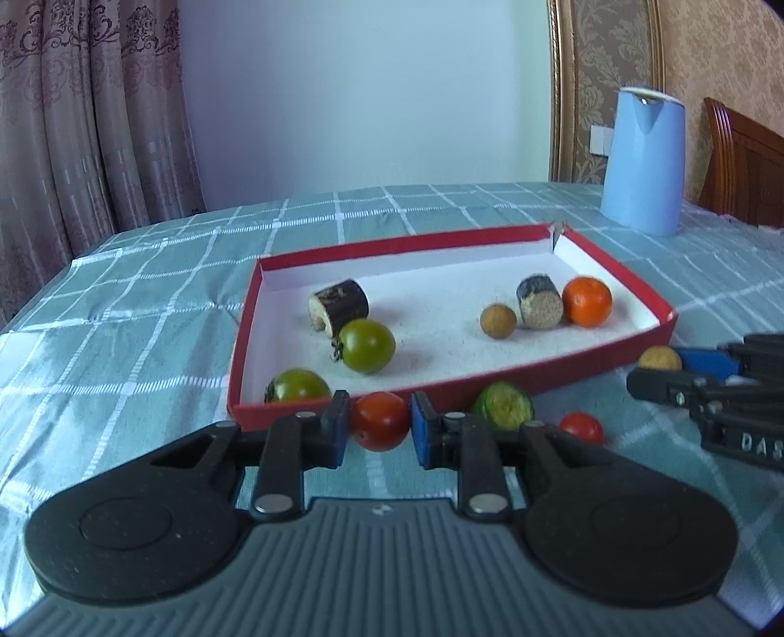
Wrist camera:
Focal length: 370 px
Prompt: Do you know how wide the brown longan is? Reply in plain English.
Response: The brown longan: about 27 millimetres.

Prompt: Is the teal checked cloth farther from the camera than the red box, or is it the other way around? Reply in plain English.
Response: Probably the teal checked cloth.

Prompt: Of the blue kettle and the brown longan, which has the smaller depth? Reply in plain English.
Response: Going with the brown longan.

